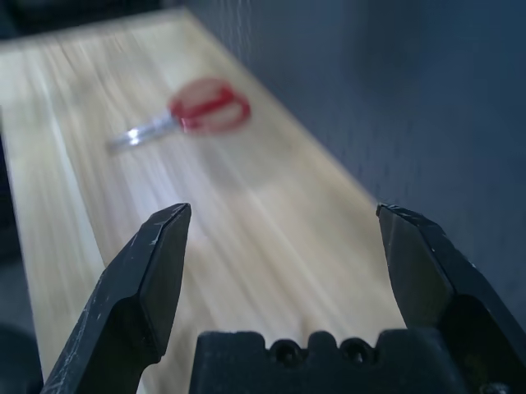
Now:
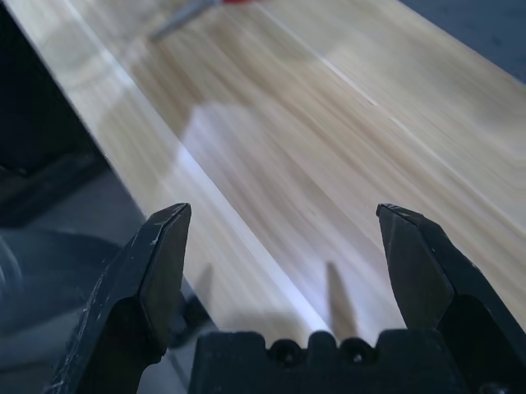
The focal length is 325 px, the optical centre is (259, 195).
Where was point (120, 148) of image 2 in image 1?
[38, 244]
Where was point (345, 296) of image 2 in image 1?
out of view
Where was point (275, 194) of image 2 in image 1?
hidden
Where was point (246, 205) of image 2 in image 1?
hidden
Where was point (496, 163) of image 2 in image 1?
[379, 319]
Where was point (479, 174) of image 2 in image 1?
[362, 327]
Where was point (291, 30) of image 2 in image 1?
[229, 163]
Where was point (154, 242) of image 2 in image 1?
on the gripper
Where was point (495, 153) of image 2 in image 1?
[380, 307]
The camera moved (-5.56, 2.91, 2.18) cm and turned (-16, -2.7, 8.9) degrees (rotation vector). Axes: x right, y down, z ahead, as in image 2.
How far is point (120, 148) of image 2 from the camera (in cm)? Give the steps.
In image 1: (38, 244)
Lens distortion: small
With the camera's turn undone = (38, 244) rotated by (16, 2.7, -8.9) degrees = (66, 184)
Parallax in x = 66 - 120 = -54 px
Pixels from centre = 66 - 259 = -193 px
Depth = (focal length × move right - pixels from centre × move ahead) / parallax = (325 × (-5.56) - (-193) × 2.18) / (-54) = (-1807 - (-420.74)) / (-54) = -1386.26 / (-54) = 25.7 cm
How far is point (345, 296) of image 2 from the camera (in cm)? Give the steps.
In image 1: out of view, so can't triangulate
Depth by eye ≈ 19.1 cm
